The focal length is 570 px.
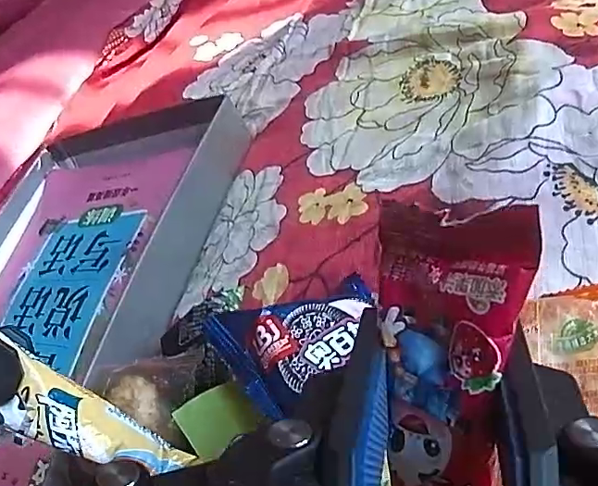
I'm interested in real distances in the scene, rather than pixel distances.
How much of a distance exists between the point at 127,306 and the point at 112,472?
8.37 inches

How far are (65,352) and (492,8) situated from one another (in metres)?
0.356

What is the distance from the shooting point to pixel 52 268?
39.3 centimetres

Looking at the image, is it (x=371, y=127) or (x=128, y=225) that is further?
(x=128, y=225)

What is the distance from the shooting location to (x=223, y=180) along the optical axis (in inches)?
14.10

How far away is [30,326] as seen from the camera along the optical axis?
1.183 feet

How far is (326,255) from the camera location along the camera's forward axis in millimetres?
260

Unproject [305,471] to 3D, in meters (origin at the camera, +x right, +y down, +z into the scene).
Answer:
(0.000, 0.033, 0.079)

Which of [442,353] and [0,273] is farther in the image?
[0,273]

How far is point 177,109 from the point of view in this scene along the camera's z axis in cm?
40.4

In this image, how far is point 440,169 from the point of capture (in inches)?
10.09

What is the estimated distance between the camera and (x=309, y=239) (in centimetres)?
27.5

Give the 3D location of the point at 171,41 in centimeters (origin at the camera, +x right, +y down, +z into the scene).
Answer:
(-14.7, -21.1, 58.3)

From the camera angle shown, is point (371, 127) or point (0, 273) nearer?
point (371, 127)

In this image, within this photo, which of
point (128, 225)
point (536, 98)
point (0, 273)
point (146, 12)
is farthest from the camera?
point (146, 12)

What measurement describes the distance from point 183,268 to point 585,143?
0.222m

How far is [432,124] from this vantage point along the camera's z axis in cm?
29.0

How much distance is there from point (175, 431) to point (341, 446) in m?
0.144

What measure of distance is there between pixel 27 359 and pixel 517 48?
282 millimetres

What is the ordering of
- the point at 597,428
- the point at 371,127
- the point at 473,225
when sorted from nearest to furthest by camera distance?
the point at 597,428 < the point at 473,225 < the point at 371,127

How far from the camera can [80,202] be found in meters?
0.440

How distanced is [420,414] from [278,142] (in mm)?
280

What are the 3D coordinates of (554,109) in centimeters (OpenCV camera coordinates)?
(11.6, -6.0, 23.5)
